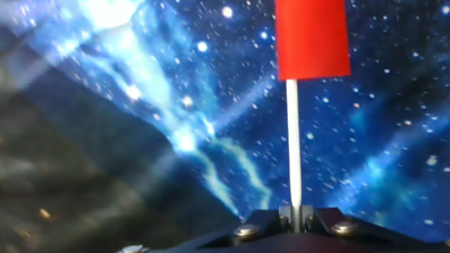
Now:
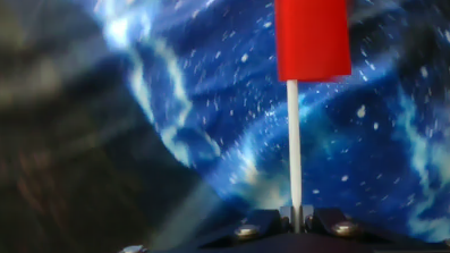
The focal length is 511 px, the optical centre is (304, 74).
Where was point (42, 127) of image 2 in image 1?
[137, 241]
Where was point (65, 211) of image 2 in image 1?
out of view
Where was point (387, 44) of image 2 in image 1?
[444, 94]
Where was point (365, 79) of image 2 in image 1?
[430, 131]
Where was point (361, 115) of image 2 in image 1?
[431, 163]
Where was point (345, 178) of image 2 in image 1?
[428, 220]
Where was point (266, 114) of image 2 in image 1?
[345, 181]
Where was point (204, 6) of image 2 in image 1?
[264, 97]
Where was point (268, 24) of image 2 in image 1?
[328, 100]
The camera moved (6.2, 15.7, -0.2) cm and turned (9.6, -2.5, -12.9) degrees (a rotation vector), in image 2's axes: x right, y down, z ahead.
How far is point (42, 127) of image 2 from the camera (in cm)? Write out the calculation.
Same point in image 1: (137, 241)
Lens distortion: small
Corrected for the turn = (137, 241) rotated by (-9.6, 2.5, 12.9) degrees = (107, 295)
Shift in y = 295 − 127 = 168 px
Pixels from centre = 295 − 74 = 221 px
Depth = (focal length × move down − pixels from centre × move ahead) / shift = (511 × 15.7 − 221 × (-0.2)) / 168 = (8022.7 − (-44.2)) / 168 = 8066.9 / 168 = 48.0 cm
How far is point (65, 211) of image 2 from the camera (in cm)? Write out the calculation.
Same point in image 1: out of view, so can't triangulate
Depth by eye ≈ 48.6 cm
